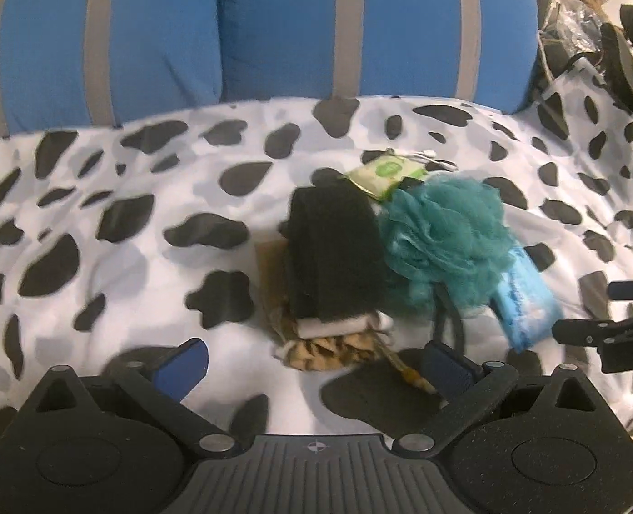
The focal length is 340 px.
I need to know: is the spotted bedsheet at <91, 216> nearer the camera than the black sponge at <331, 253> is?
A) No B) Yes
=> A
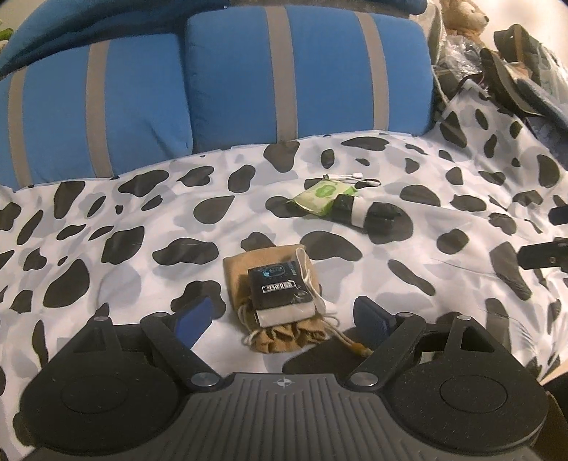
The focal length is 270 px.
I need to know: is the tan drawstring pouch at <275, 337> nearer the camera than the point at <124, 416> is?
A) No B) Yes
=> A
